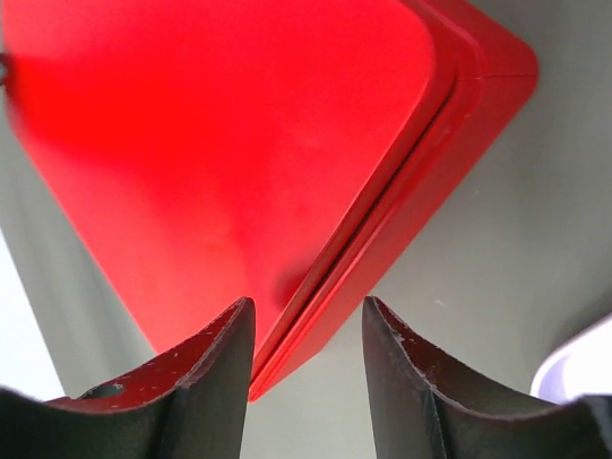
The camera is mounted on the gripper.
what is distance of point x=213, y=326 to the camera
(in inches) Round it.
4 inches.

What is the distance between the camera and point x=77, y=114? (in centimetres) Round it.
22 centimetres.

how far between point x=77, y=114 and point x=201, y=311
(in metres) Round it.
0.12 metres.

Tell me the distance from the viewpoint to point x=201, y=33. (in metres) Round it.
0.15 metres.

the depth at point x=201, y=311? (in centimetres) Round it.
19 centimetres.

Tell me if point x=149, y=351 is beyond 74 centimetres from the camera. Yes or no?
No.

